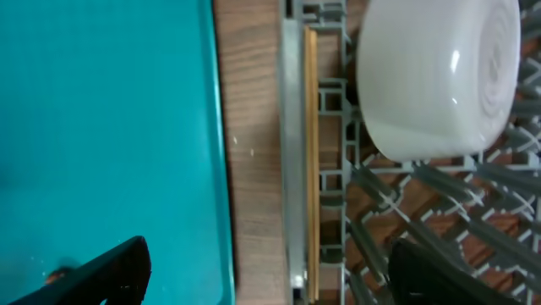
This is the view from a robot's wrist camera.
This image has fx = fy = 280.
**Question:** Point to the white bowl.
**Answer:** [439, 76]

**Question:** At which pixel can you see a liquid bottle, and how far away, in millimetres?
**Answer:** I can't tell, because I don't see any liquid bottle.

